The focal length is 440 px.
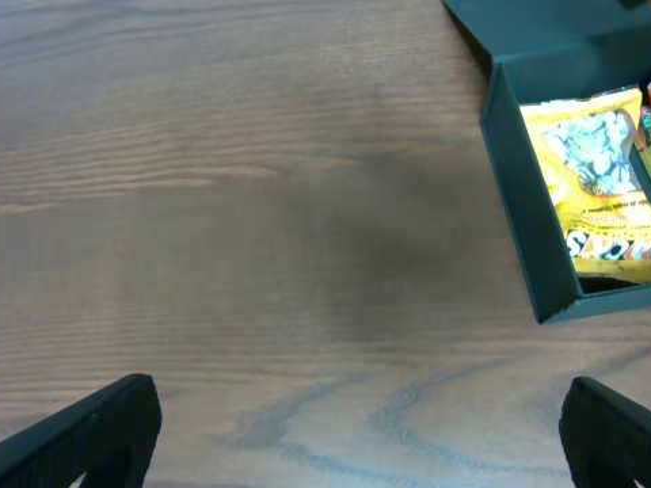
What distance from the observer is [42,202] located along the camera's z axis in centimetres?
44.6

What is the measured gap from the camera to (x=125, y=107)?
1.535 feet

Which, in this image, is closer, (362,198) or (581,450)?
(581,450)

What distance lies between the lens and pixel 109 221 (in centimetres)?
42.3

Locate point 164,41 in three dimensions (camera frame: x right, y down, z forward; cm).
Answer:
(-17.4, -22.1, 49.0)

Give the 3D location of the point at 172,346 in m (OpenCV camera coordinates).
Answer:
(-0.124, 0.084, 0.369)

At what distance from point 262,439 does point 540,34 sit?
14.63 inches

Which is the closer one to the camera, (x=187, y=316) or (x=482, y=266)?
(x=482, y=266)

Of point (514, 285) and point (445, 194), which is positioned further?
point (445, 194)

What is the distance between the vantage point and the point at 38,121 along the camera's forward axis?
48.4cm

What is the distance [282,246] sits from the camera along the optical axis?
380mm

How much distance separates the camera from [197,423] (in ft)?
1.128

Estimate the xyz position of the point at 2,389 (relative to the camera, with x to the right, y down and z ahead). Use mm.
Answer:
(-271, 123, 386)

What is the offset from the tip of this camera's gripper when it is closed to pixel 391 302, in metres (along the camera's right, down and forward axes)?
(0.046, 0.013, 0.251)

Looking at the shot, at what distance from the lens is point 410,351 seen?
0.330 metres

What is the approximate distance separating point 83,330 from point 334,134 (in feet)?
0.912

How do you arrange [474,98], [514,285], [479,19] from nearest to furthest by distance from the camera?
1. [514,285]
2. [479,19]
3. [474,98]

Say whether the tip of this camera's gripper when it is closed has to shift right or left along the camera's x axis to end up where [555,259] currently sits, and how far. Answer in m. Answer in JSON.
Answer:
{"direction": "right", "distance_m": 0.140}

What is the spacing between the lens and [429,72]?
41.3 cm

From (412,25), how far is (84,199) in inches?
14.35

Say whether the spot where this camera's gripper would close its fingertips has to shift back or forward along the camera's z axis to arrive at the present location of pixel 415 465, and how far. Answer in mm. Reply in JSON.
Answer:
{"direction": "forward", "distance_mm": 209}

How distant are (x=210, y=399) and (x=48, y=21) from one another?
1.598ft

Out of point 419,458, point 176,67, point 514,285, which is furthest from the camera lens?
point 176,67

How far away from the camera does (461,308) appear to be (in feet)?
1.093

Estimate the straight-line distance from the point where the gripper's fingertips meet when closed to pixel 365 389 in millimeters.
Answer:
246

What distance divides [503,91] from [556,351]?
19.5 cm

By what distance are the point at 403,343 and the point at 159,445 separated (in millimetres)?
203
